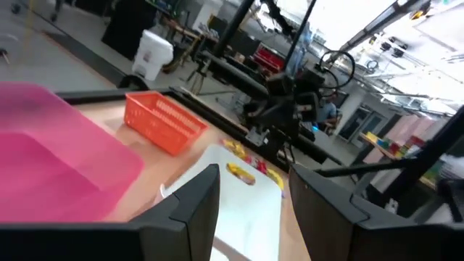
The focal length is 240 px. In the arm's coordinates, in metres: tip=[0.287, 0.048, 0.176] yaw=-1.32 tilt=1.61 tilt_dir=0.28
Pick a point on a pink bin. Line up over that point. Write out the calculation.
Pink bin: at (69, 171)
Going straight down, the gripper lands: below the picture
Error right in the picture ≈ -0.146 m
Error up in the picture ≈ 0.164 m
Picture right, in the arm's axes = (cos(yaw), sin(yaw)) = (cos(-1.32), sin(-1.32)) = (0.248, -0.969)
Picture up, in the arm's axes = (-sin(yaw), cos(yaw)) = (0.969, 0.248)
Move = error right × picture right + error up × picture up = -0.146 × (0.248, -0.969) + 0.164 × (0.969, 0.248) = (0.123, 0.182) m
Goal = tip + move = (0.287, 0.048) + (0.123, 0.182) = (0.410, 0.230) m
Length of the move = √(0.123² + 0.182²) = 0.220 m
Lined up before the move (within 0.02 m)? 0.220 ≥ 0.02, so no
